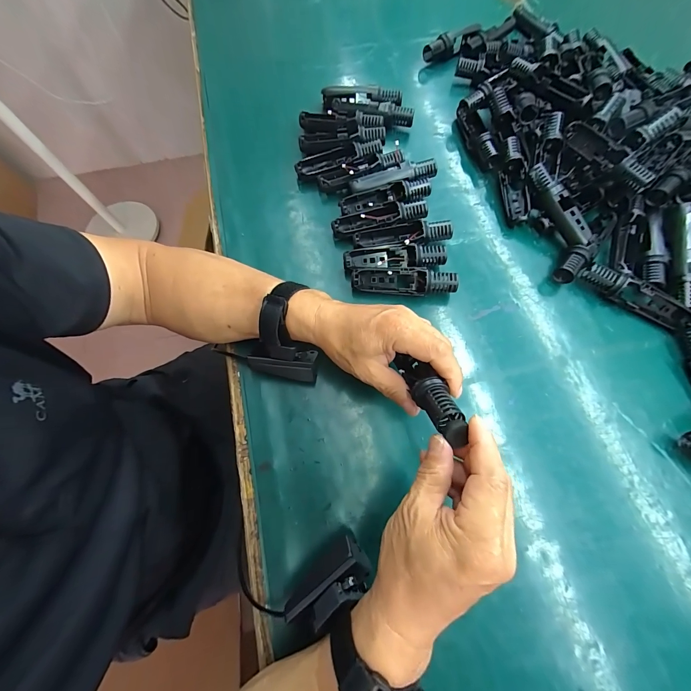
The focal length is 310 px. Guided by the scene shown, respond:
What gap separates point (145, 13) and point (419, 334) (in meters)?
1.51

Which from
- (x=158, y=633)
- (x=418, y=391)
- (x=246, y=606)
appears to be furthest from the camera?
(x=246, y=606)

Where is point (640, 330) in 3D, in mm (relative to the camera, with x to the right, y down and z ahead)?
(344, -17, 365)

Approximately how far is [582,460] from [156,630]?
534mm

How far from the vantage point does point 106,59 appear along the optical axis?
1.14 metres

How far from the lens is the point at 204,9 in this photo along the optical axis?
0.90 metres

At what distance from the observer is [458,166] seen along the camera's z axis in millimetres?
463

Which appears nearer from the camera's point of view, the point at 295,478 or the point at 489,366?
the point at 295,478

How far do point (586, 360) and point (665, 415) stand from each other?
91mm

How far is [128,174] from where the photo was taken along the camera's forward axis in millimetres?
1456

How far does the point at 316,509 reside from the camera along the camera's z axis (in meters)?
0.30

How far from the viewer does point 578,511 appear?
29.8cm

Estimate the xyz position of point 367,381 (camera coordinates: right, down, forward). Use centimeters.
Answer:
(2.0, 3.3, 28.5)

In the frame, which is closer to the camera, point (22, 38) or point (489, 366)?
point (489, 366)

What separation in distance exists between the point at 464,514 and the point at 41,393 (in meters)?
0.30

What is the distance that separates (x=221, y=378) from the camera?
0.53m

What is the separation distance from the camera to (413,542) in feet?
0.65

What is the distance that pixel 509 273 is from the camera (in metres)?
0.39

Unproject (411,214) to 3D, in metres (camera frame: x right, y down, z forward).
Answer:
(0.084, -0.168, 0.399)

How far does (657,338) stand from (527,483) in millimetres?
239

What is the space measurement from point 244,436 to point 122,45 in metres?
1.58

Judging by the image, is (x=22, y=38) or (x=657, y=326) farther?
(x=22, y=38)

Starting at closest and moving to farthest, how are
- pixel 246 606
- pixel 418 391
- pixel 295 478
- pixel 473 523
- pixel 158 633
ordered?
1. pixel 473 523
2. pixel 418 391
3. pixel 295 478
4. pixel 158 633
5. pixel 246 606
